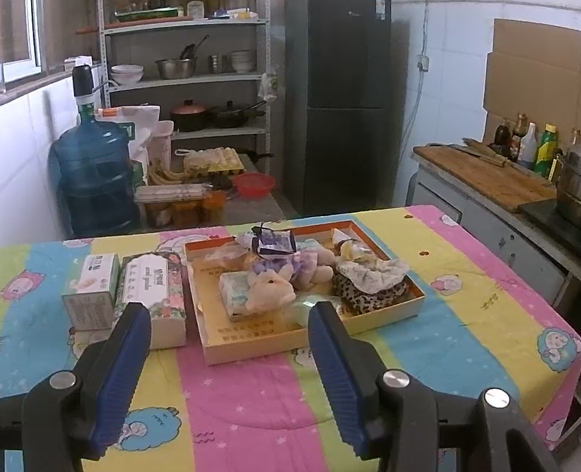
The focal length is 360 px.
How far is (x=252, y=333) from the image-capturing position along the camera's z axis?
441 millimetres

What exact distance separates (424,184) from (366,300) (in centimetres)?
111.5

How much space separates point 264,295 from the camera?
0.428 meters

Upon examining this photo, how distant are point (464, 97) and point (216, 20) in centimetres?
147.5

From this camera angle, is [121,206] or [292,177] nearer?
[121,206]

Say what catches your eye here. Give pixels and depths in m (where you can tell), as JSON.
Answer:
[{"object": "purple plush", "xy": [298, 267], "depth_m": 0.488}, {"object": "shelf rack", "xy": [187, 80], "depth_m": 1.930}, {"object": "table", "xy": [254, 438], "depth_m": 0.318}, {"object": "blue water jug", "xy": [93, 179]}, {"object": "beige plush", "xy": [272, 288], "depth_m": 0.430}, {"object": "leopard-print pouch", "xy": [366, 288], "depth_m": 0.483}]

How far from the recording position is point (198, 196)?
47.67 inches

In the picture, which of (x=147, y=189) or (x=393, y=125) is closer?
(x=147, y=189)

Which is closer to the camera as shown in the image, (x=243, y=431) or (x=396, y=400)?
(x=396, y=400)

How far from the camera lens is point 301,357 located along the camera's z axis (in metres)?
0.415

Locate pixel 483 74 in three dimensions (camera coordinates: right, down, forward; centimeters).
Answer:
(104.4, -80.6, 155.6)

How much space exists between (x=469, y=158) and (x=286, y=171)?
1.445 meters

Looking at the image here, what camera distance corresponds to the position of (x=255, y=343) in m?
0.397

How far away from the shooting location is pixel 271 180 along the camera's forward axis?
5.035 ft

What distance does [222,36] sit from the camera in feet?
6.996

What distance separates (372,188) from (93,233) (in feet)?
6.189

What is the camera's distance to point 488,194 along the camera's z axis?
3.469 feet

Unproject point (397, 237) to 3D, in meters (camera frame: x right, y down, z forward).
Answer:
(0.205, 0.005, 0.671)
